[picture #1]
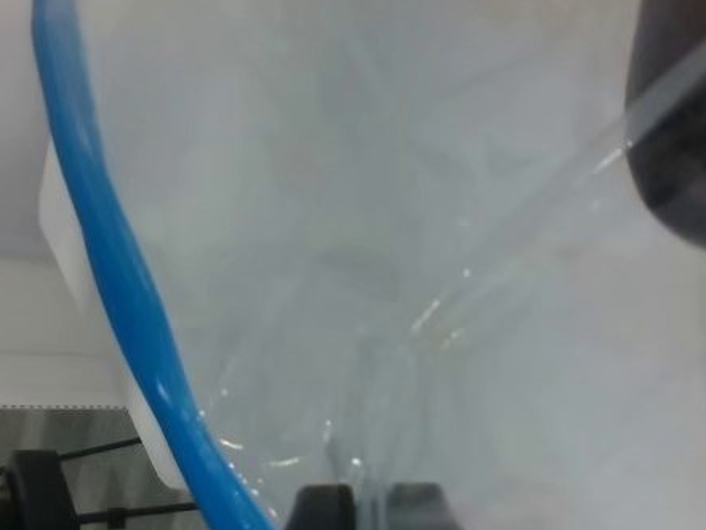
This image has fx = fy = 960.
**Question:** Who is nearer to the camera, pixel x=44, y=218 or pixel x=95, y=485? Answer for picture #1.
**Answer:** pixel x=44, y=218

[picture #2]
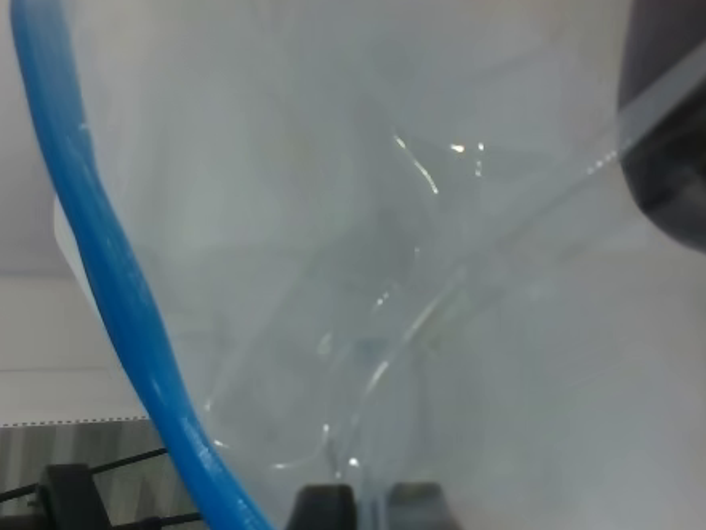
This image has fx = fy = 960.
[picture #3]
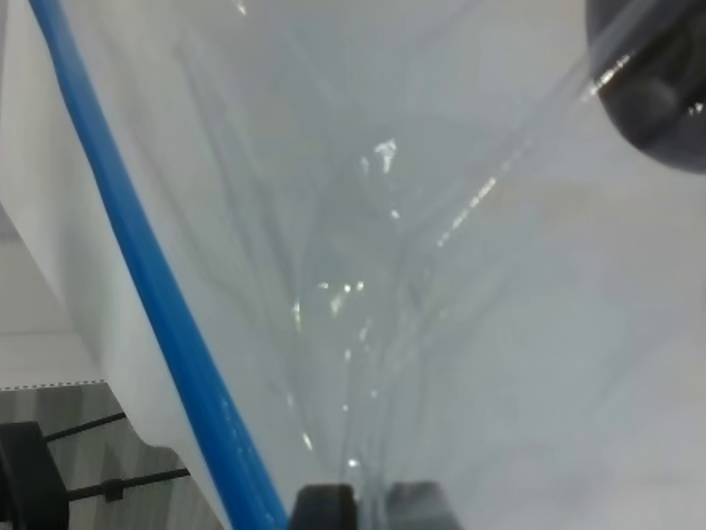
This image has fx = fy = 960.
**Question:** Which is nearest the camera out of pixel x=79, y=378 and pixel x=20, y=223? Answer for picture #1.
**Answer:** pixel x=20, y=223

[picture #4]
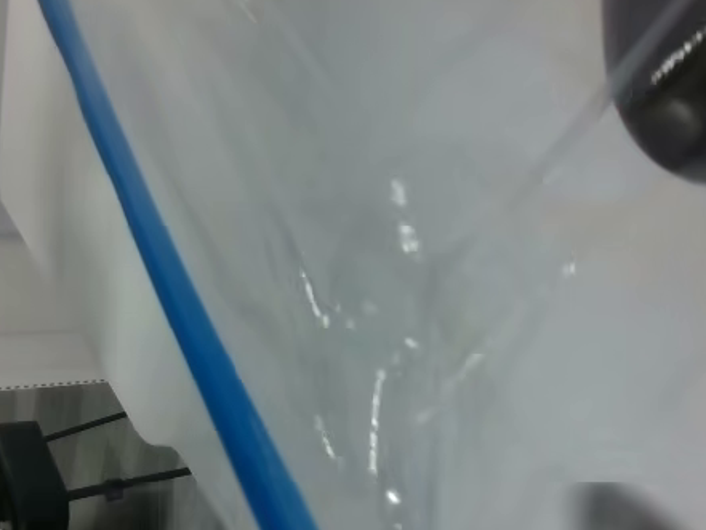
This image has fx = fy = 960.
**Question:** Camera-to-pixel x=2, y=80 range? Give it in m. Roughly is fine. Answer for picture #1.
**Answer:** 0.9 meters

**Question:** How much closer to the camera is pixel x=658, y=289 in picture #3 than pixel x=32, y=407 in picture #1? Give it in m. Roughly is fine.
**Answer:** 1.4 meters

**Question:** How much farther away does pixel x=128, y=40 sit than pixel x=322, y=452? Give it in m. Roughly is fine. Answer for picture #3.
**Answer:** 0.2 meters

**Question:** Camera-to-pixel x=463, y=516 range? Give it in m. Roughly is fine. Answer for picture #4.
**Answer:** 0.3 meters

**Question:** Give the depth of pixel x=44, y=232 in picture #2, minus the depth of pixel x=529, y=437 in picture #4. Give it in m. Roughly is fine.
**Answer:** 0.7 meters

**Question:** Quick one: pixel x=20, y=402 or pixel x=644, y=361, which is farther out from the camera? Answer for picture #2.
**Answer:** pixel x=20, y=402

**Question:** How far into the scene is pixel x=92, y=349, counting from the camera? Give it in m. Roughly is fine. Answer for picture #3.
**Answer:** 0.6 meters

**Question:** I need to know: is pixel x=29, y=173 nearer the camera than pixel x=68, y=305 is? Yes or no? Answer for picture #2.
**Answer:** yes

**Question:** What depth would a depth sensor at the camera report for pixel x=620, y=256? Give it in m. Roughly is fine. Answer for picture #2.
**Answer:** 0.3 meters

